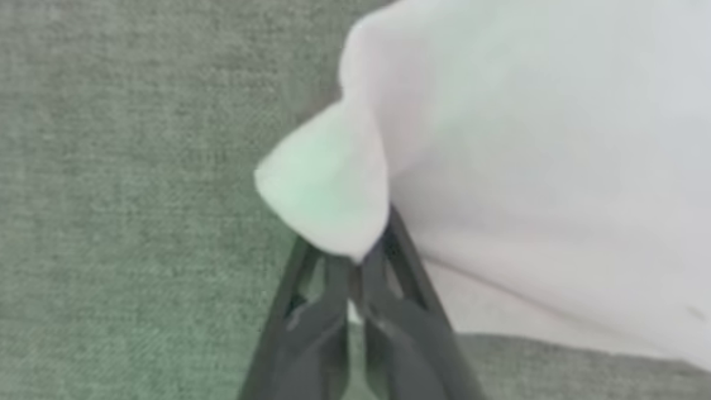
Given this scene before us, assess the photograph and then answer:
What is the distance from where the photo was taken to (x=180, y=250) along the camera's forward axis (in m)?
0.116

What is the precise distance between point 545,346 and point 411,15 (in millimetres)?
61

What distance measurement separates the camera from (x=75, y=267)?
11.8cm

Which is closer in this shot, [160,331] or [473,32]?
[473,32]

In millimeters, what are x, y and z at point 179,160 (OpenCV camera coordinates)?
(-32, -7, 113)

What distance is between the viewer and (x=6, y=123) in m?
0.113

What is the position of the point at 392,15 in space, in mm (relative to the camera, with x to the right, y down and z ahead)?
(6, -30, 98)

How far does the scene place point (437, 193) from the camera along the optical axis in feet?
0.333

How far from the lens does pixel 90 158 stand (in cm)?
11.4

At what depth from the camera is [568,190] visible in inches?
4.02

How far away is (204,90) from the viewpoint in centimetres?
11.0

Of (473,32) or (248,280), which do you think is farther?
(248,280)

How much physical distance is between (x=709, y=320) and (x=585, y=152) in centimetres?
3.5

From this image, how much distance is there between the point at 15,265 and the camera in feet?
0.390

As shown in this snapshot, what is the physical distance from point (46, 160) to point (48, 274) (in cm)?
2.2

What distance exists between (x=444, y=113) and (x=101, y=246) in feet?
0.221
